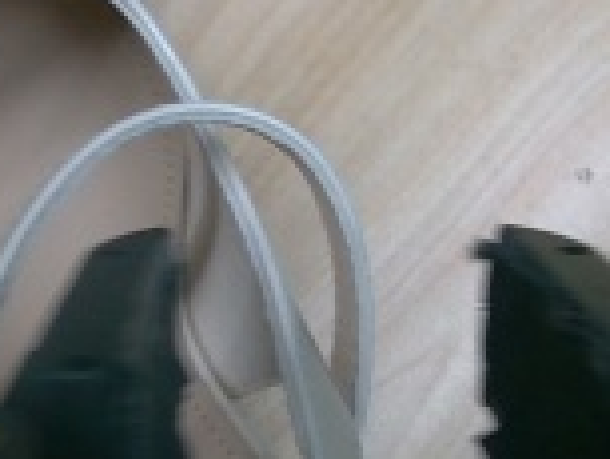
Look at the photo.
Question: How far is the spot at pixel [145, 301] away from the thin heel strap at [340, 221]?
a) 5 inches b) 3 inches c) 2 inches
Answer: b)

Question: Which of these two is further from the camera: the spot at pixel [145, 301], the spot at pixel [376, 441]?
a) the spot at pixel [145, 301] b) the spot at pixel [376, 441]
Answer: b)

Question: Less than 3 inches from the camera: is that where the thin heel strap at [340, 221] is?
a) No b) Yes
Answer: a)

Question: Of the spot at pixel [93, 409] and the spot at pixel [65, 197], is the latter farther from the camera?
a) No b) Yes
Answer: b)

